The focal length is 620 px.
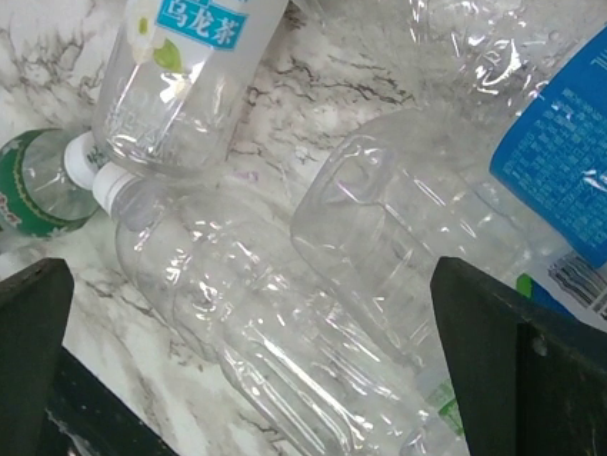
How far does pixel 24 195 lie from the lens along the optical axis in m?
0.33

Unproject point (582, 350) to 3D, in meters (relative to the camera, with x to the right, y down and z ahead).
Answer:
(0.039, 0.017, 0.090)

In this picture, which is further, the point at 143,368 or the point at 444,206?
the point at 143,368

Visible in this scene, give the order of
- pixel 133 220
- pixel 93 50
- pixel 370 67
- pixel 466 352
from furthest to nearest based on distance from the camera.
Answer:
pixel 93 50, pixel 133 220, pixel 370 67, pixel 466 352

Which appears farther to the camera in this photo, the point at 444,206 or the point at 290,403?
the point at 290,403

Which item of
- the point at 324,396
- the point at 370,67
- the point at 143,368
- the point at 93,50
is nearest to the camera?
the point at 324,396

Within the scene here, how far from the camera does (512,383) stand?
105 millimetres

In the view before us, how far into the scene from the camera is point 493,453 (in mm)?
115

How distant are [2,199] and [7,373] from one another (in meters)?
0.26

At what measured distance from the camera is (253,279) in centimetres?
30.3

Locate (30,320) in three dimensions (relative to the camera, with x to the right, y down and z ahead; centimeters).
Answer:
(-5.5, 1.9, 12.2)

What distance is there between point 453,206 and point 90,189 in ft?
0.70

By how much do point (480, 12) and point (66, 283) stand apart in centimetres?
13.9

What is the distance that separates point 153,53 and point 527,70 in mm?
146

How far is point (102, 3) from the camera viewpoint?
35.4cm

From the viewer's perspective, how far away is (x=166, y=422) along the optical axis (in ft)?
1.29

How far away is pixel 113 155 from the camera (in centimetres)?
26.6

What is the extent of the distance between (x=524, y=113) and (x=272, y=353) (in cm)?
13.1

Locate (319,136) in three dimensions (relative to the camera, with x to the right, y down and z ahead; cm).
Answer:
(0.7, -4.1, 27.5)

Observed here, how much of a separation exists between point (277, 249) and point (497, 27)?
0.16 meters

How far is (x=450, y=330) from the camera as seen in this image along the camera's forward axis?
13.8cm

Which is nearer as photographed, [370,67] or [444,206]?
[444,206]

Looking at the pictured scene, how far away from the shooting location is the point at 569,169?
0.495 feet
